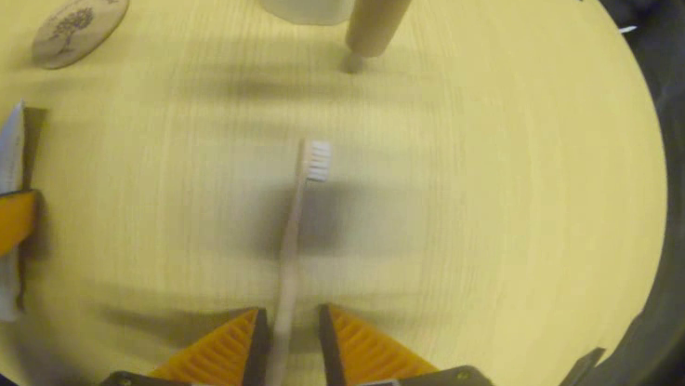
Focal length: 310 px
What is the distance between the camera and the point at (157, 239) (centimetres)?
13.3 centimetres.
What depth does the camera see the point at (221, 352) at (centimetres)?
9.3 centimetres.
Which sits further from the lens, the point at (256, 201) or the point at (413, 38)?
The point at (413, 38).
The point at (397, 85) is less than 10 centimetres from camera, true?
No.
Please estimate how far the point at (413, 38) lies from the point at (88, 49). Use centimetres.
22.3 centimetres.
